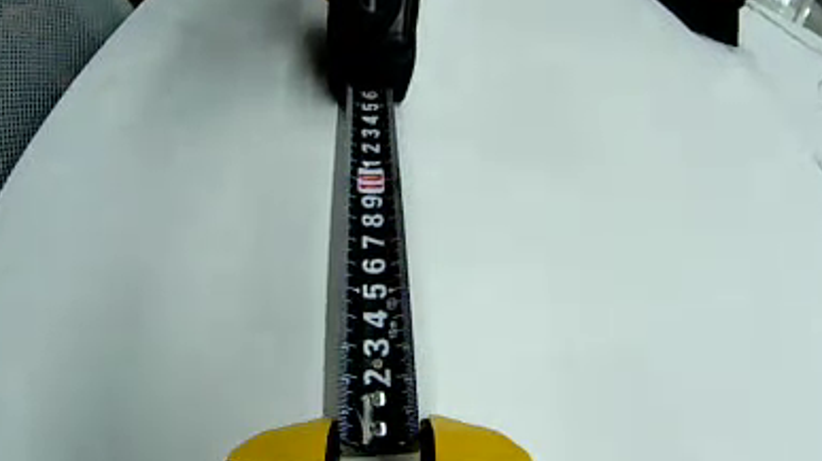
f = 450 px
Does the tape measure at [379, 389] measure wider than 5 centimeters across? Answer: no
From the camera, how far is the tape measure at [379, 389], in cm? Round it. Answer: 13
